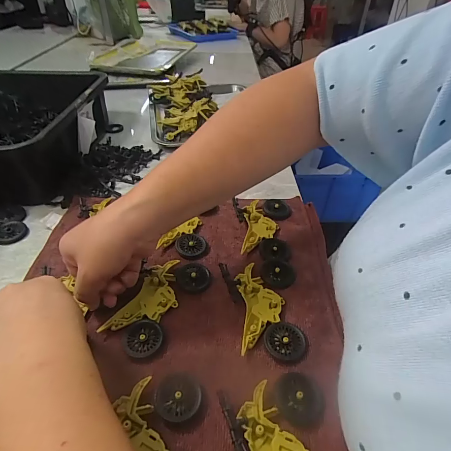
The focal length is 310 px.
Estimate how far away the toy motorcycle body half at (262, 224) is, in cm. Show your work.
Opposite edges: (252, 200), (252, 249)
Physical size ≈ 6.4 cm
Size in pixels = 249 − 200 = 49 px
Distance = focal length × physical size ÷ size in pixels = 310 × 6.4 ÷ 49 = 40.5 cm
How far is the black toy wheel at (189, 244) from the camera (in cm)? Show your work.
Opposite edges: (175, 246), (208, 246)
Physical size ≈ 4.1 cm
Size in pixels = 208 − 175 = 33 px
Distance = focal length × physical size ÷ size in pixels = 310 × 4.1 ÷ 33 = 38.5 cm
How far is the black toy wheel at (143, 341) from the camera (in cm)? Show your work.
Opposite edges: (122, 339), (164, 339)
Physical size ≈ 3.8 cm
Size in pixels = 164 − 122 = 42 px
Distance = focal length × physical size ÷ size in pixels = 310 × 3.8 ÷ 42 = 28.0 cm
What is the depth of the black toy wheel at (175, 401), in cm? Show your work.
Opposite edges: (178, 373), (178, 423)
Physical size ≈ 4.0 cm
Size in pixels = 423 − 373 = 50 px
Distance = focal length × physical size ÷ size in pixels = 310 × 4.0 ÷ 50 = 24.8 cm
